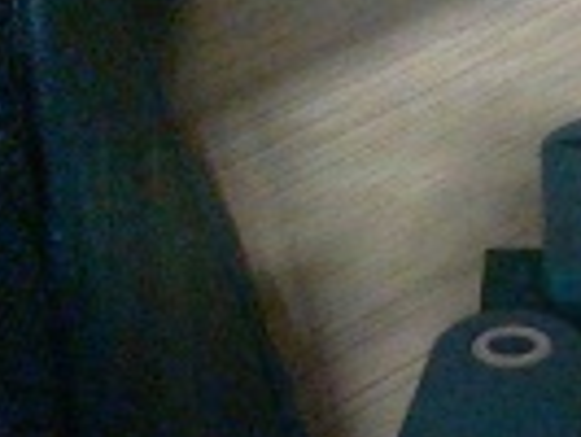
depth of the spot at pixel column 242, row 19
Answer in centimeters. Approximately 14.4 centimeters
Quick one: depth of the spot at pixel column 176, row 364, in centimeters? Approximately 9.6 centimeters
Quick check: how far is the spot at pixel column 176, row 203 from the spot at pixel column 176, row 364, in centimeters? Approximately 1.9 centimeters
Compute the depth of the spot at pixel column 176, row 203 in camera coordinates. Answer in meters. Approximately 0.107 meters
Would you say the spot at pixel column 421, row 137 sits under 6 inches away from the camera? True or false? True
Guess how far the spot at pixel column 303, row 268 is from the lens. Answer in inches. Approximately 4.9 inches
